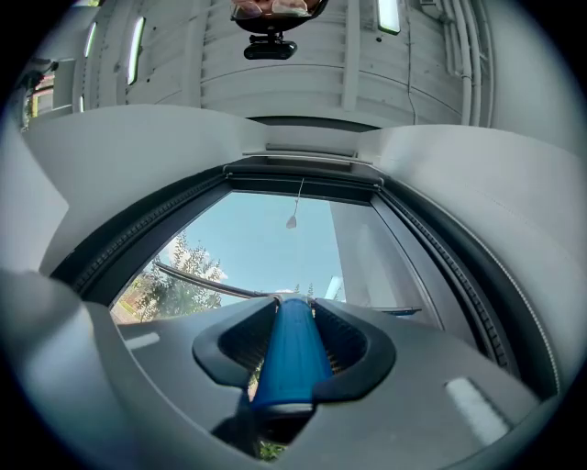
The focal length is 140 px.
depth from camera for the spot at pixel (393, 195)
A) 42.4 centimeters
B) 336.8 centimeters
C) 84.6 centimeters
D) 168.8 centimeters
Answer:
A
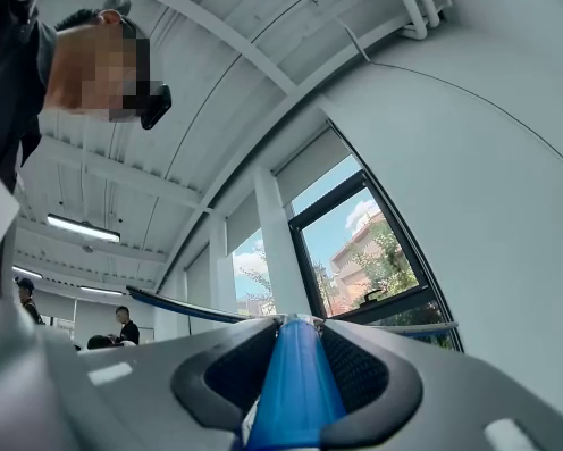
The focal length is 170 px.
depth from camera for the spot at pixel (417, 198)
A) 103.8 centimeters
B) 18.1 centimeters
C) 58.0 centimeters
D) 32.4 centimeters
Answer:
C
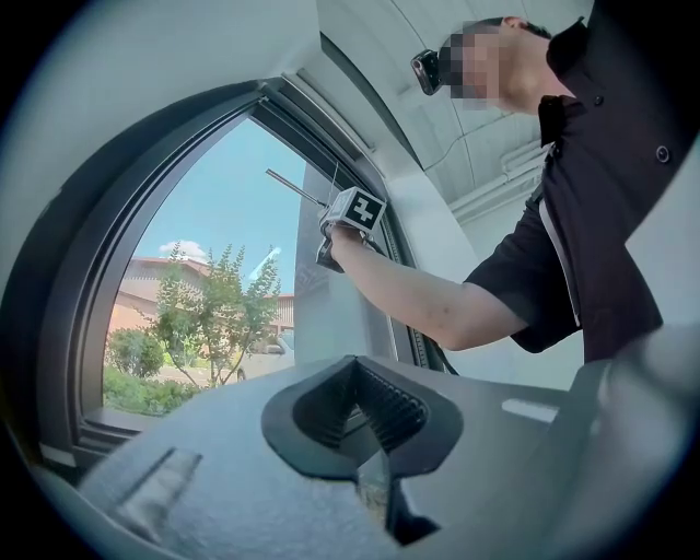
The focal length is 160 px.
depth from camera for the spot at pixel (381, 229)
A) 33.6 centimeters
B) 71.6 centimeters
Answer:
B
